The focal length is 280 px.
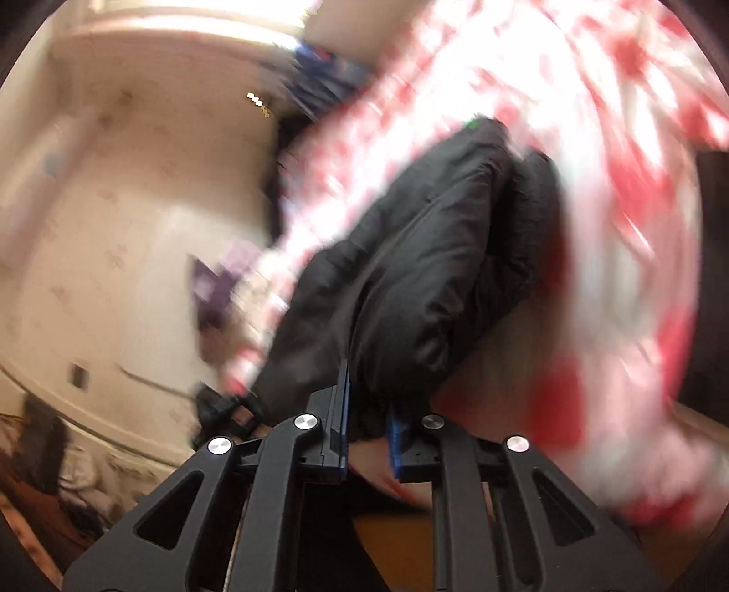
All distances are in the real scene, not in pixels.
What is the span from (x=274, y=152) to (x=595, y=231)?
1261 millimetres

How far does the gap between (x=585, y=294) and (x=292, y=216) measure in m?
0.99

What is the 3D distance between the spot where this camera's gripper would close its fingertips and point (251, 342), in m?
0.65

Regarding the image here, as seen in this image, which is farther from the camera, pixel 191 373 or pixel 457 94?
pixel 191 373

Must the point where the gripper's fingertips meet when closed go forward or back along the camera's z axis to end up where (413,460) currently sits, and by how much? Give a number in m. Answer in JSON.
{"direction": "back", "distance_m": 0.059}

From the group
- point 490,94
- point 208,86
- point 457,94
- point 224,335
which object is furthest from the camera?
point 208,86

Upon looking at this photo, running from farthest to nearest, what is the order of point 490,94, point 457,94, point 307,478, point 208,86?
point 208,86 > point 457,94 > point 490,94 > point 307,478

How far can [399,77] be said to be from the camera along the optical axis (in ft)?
1.98

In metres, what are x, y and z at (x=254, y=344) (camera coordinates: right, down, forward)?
(-0.293, 0.121, 0.695)

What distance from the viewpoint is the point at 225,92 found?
38.39 inches

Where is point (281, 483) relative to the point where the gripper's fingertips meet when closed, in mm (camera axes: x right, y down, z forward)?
(-21, 8, -74)

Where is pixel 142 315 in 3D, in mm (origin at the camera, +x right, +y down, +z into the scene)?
(-877, 65, 857)

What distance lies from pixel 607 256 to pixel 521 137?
172 millimetres

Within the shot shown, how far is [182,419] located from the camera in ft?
2.71

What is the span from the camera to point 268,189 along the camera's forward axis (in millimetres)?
1029

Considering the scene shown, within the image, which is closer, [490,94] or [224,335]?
[490,94]

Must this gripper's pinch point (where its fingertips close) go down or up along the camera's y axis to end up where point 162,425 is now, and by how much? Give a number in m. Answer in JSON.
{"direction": "down", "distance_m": 0.440}

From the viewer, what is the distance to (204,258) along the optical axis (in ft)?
3.46

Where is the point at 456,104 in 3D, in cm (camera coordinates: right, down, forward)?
(14.9, -31.8, 36.5)

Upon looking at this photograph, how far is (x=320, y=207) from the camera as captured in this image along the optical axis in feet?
2.97

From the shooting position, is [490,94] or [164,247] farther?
[164,247]

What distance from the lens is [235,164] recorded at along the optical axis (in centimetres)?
124.0

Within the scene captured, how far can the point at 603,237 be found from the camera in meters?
0.14

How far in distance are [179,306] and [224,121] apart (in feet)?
3.32

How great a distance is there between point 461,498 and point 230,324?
781 mm

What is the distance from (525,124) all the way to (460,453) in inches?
12.41

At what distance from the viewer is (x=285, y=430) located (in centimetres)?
7.5
